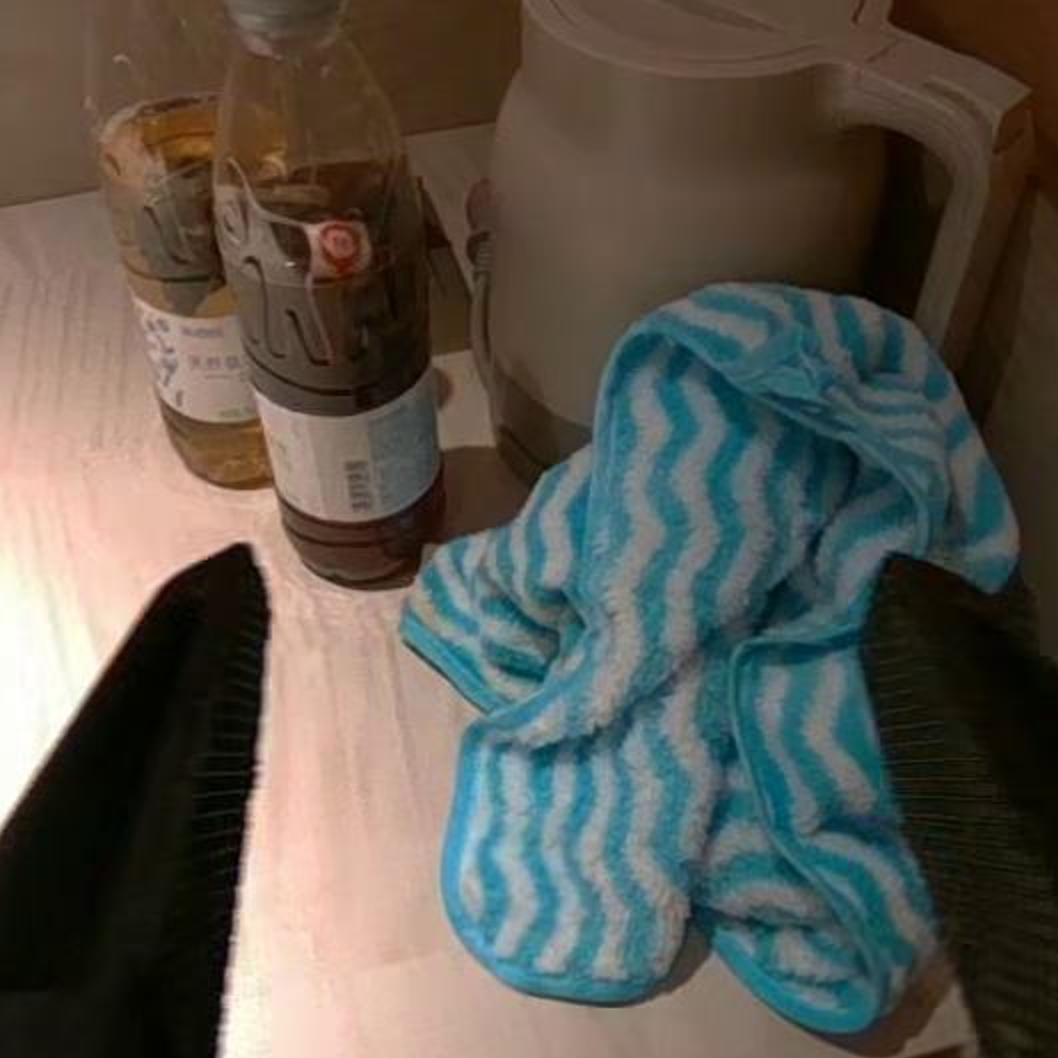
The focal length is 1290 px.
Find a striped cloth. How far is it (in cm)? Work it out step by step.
Pixel: (637, 623)
Edges: (618, 1001), (776, 286)
Apparent size = sqrt((776 - 618)**2 + (1001 - 286)**2) = 732 px
Physical size ~ 22.3 cm
Distance = focal length * physical size / apparent size = 1290 * 22.3 / 732 = 39.3 cm
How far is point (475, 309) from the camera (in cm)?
59.5
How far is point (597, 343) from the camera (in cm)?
45.6
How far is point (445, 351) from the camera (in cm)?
60.1
